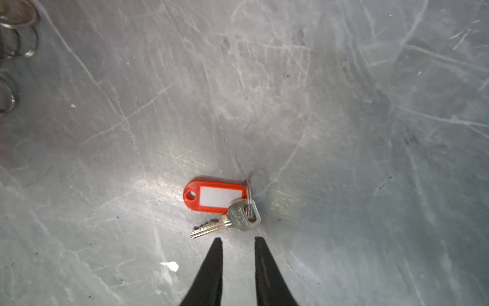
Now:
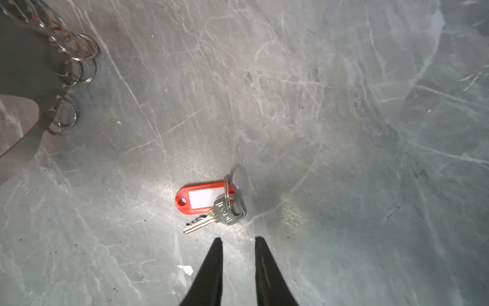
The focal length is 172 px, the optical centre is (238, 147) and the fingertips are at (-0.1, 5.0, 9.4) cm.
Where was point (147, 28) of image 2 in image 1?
out of view
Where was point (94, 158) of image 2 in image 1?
[47, 151]
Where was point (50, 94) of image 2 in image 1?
out of view
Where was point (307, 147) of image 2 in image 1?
[295, 120]
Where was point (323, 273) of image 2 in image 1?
[316, 253]
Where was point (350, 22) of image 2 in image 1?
out of view
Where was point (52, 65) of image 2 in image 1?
out of view
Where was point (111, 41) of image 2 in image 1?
[51, 3]
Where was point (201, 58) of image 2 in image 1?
[168, 22]
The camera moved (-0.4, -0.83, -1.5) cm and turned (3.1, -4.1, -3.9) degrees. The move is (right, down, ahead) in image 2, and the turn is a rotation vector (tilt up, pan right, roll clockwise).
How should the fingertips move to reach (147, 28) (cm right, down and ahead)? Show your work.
Match in image 1: out of view, so can't triangulate
Estimated depth ≈ 13.7 cm
Right of the camera ≈ -7.3 cm
Down from the camera ≈ -8.9 cm
Offset = (right, down, depth) - fingertips = (-7.3, -8.9, 13.7) - (-0.1, 5.0, 9.4) = (-7.2, -13.9, 4.3) cm
If I closed now, would that point be between the fingertips? no
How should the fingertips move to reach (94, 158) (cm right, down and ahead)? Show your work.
Match in image 1: (47, 151)
Lens distortion: small
With the camera's turn undone = (47, 151) rotated by (-3.1, 4.1, 3.9) degrees = (72, 148)
Disparity in x = 72 - 94 = -22 px
Pixels from centre = 72 - 238 = -166 px
Depth = (focal length · move right - pixels from centre · move ahead) / disparity = (172 · (-0.4) - (-166) · (-1.5)) / (-22) = (-68.8 - 249) / (-22) = -317.8 / (-22) = 14.4 cm
Right of the camera = (x - centre x) · depth / focal length = (94 - 238) · 14.4 / 172 = -12.1 cm
Down from the camera = (y - centre y) · depth / focal length = (158 - 147) · 14.4 / 172 = 0.9 cm
Offset = (right, down, depth) - fingertips = (-12.1, 0.9, 14.4) - (-0.1, 5.0, 9.4) = (-12.0, -4.1, 5.0) cm
If I closed now, would that point be between the fingertips? no
